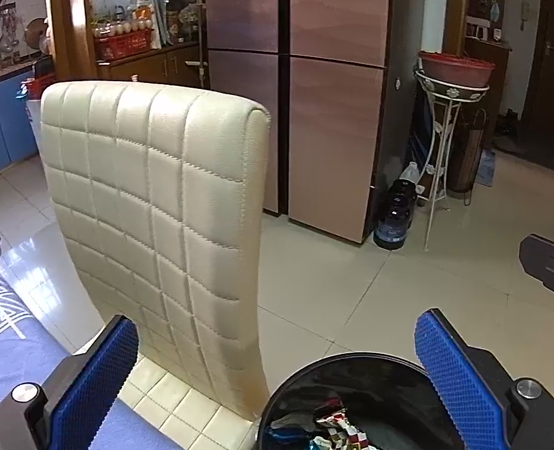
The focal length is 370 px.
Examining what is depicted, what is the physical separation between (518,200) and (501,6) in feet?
5.367

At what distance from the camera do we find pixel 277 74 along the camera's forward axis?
138.0 cm

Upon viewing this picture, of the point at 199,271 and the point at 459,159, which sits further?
the point at 459,159

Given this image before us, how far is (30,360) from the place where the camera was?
28.9cm

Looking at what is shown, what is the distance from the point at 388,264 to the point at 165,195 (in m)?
1.321

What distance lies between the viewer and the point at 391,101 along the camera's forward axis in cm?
130.7

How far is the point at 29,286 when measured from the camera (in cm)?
140.7

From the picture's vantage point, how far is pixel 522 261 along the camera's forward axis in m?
0.135

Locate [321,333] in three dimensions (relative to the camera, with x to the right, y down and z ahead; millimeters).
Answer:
(156, 380, 1231)

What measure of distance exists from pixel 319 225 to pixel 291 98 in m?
0.594

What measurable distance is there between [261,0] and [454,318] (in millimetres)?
1442

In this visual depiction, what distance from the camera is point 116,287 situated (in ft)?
1.737

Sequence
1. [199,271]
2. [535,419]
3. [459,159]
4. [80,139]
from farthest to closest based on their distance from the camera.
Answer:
1. [459,159]
2. [80,139]
3. [199,271]
4. [535,419]

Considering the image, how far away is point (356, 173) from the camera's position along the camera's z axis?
1422 millimetres

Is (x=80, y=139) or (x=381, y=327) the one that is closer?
(x=80, y=139)

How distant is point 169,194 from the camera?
352 millimetres

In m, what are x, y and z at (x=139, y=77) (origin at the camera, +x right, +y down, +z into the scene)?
(-0.664, -0.705, 1.562)

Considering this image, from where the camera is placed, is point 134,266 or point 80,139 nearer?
point 80,139

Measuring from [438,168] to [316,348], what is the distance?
3.269 ft

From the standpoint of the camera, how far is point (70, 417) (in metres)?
0.068

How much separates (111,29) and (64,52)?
1.184ft

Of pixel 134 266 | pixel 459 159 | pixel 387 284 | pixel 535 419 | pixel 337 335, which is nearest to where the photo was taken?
pixel 535 419

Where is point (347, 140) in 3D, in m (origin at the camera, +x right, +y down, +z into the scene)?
(0.272, -0.327, 1.368)
